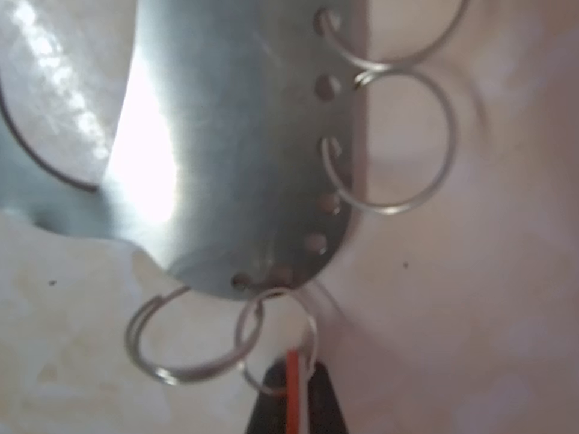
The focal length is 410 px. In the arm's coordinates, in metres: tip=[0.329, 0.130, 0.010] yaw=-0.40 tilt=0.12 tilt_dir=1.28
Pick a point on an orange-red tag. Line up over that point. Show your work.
Orange-red tag: pixel (292, 412)
Spot straight below the gripper: (289, 389)
Offset right in the picture ≈ 0.001 m
Offset up in the picture ≈ 0.009 m (as if seen from straight overhead; perspective puts the point's pixel below the landing spot)
Picture right, in the arm's axes = (cos(yaw), sin(yaw)) = (cos(-0.40), sin(-0.40)) = (0.921, -0.389)
Picture up, in the arm's axes = (-sin(yaw), cos(yaw)) = (0.389, 0.921)
Move = offset right × picture right + offset up × picture up = 0.001 × (0.921, -0.389) + 0.009 × (0.389, 0.921) = (0.004, 0.008) m
Target = tip + move = (0.329, 0.130) + (0.004, 0.008) = (0.333, 0.138) m
Length of the move = √(0.004² + 0.008²) = 0.009 m
Already lined up (within 0.02 m)? 0.009 < 0.02, so yes
